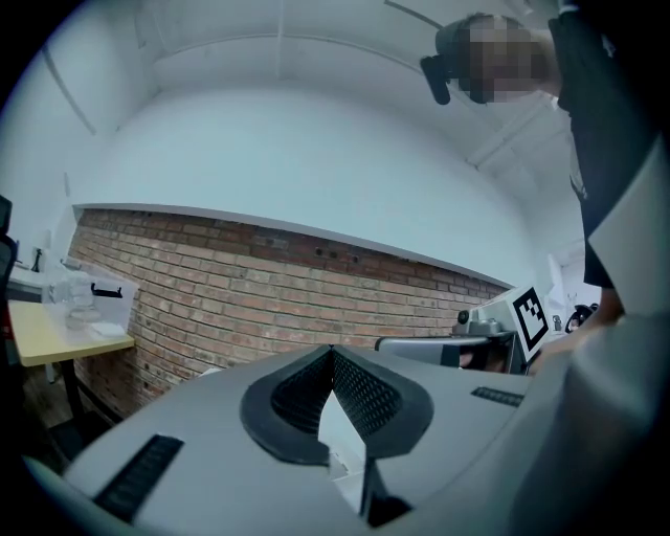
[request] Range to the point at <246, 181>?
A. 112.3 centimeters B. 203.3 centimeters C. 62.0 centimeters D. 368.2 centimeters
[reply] C
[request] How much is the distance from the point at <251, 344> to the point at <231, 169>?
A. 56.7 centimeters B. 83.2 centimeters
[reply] B
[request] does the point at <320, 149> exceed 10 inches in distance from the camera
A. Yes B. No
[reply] A
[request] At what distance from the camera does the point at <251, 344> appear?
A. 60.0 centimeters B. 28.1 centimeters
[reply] A
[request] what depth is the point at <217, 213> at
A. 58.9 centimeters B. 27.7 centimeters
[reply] A
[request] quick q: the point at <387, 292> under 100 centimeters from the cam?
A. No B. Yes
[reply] B
